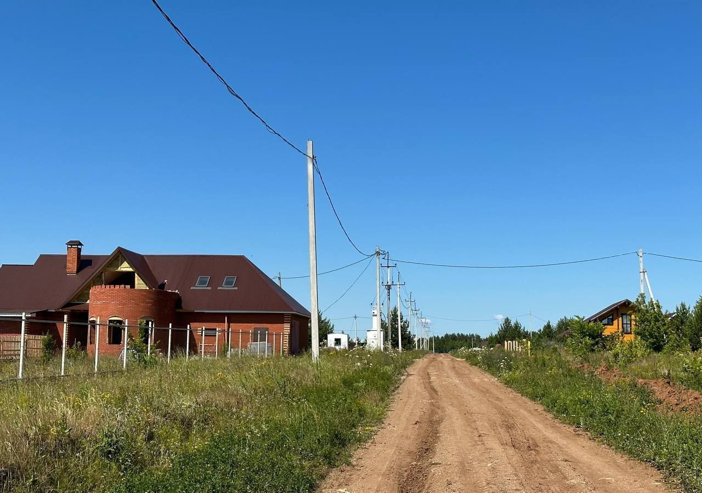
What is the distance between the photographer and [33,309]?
37.2 meters

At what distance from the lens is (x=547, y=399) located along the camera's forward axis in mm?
17125

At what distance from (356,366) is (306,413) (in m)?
11.1

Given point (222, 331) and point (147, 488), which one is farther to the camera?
point (222, 331)

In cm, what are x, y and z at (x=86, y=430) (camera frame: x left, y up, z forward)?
(351, -245, 841)

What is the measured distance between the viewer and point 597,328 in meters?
32.2

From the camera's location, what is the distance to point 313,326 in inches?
869

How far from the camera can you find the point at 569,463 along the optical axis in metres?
9.84

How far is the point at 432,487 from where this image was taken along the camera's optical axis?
8.23 metres

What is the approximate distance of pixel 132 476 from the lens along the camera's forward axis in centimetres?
768

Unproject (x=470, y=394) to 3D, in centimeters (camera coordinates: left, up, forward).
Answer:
(-382, -473, 2017)

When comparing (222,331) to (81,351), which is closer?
(81,351)

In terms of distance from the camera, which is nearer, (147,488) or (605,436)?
(147,488)

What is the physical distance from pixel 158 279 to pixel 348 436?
3166 centimetres

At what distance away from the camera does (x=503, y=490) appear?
26.4 ft

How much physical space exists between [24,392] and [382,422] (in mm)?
7129

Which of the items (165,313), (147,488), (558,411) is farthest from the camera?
(165,313)

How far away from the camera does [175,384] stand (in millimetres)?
13305

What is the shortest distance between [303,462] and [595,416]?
705cm

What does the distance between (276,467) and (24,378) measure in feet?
27.3

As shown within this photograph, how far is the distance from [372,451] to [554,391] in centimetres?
882

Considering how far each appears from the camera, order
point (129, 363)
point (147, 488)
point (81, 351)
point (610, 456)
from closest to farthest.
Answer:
point (147, 488)
point (610, 456)
point (129, 363)
point (81, 351)

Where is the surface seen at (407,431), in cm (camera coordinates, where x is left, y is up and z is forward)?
(-113, -373, 1274)
